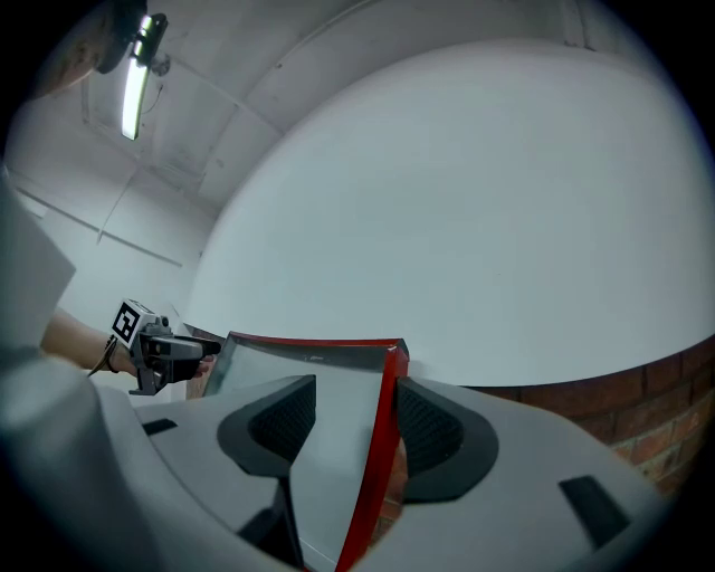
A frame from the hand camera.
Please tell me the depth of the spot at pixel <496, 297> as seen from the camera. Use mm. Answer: 114 millimeters
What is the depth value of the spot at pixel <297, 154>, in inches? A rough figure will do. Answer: 23 inches
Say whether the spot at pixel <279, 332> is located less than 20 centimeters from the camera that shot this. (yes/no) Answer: no
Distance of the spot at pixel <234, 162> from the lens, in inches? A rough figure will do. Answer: 53 inches
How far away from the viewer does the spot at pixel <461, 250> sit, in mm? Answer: 141 millimeters
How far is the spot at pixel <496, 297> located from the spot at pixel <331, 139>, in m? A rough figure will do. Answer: 0.61 meters
